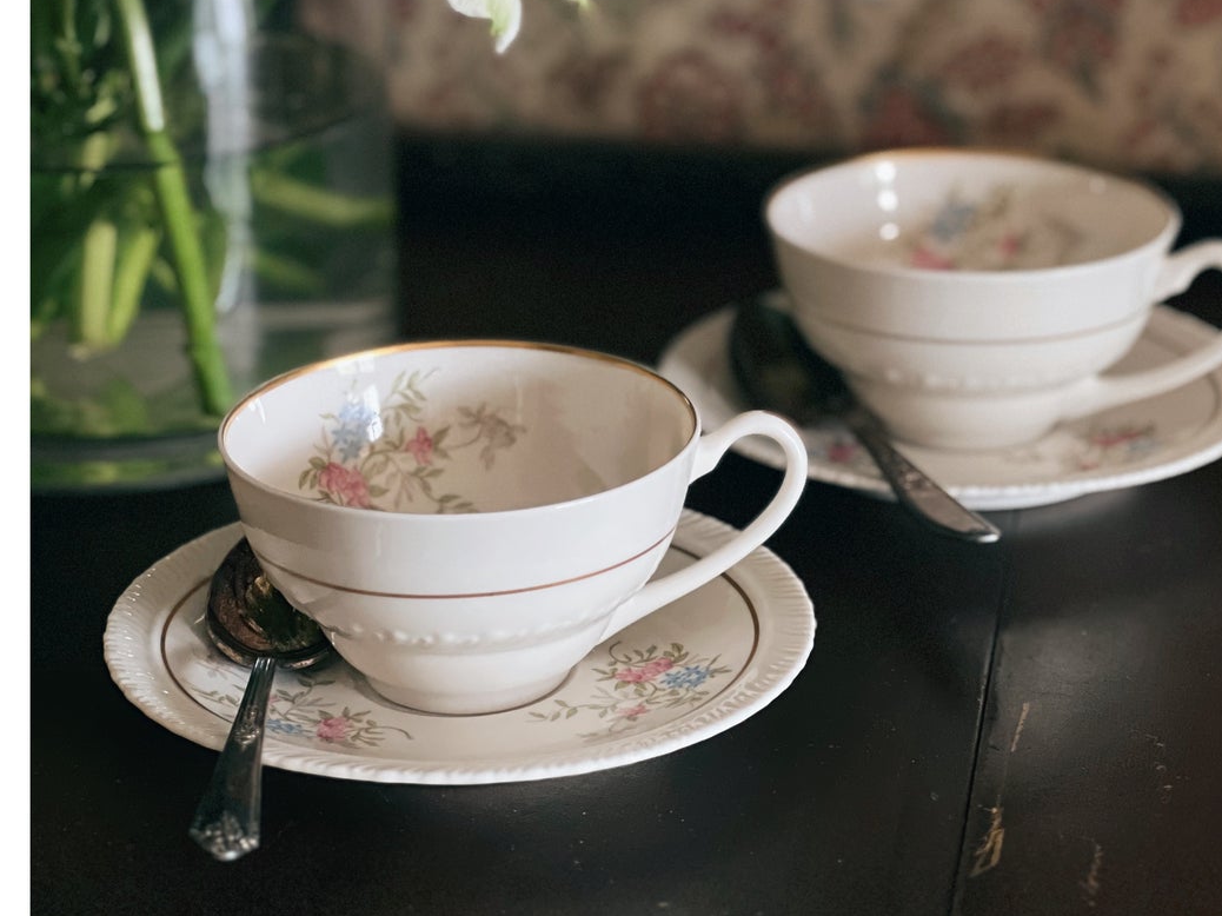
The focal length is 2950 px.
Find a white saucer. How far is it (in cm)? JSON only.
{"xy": [506, 748], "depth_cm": 63.0}
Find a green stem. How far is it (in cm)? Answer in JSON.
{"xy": [170, 191], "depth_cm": 77.5}
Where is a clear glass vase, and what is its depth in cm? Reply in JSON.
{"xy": [188, 172], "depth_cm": 78.2}
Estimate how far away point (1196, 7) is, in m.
1.04
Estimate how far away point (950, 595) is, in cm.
73.0
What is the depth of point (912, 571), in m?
0.74
